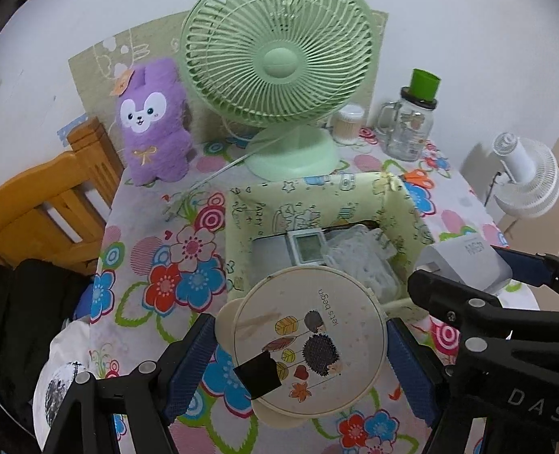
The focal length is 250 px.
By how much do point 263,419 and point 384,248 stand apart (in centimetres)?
22.4

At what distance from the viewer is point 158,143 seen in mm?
362

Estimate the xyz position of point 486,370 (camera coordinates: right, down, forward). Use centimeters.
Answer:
(5.5, 3.7, 4.0)

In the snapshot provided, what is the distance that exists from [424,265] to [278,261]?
200mm

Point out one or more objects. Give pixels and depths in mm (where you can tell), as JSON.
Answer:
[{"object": "yellow-green patterned box", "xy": [240, 228], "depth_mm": 250}, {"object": "wooden chair", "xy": [38, 208]}, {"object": "green lid", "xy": [425, 85], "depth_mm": 319}, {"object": "purple plush", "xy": [151, 119], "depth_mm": 339}, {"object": "cotton-swab jar", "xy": [349, 125], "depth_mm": 440}, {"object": "green desk fan", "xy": [280, 70], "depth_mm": 215}]

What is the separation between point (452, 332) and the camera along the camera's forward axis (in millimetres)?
240

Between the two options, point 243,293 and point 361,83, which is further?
point 361,83

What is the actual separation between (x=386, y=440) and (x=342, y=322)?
211 millimetres

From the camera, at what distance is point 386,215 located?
11.41 inches

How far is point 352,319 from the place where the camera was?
0.345 ft

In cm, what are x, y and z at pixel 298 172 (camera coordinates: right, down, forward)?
(3.0, -9.0, 40.2)

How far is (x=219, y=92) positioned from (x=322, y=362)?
0.899 ft

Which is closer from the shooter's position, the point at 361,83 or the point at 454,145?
the point at 361,83

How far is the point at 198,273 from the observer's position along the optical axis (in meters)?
0.31

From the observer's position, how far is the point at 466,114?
0.52 meters

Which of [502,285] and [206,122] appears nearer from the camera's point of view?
[502,285]

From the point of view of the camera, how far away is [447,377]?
0.182 ft

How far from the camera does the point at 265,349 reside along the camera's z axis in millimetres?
102
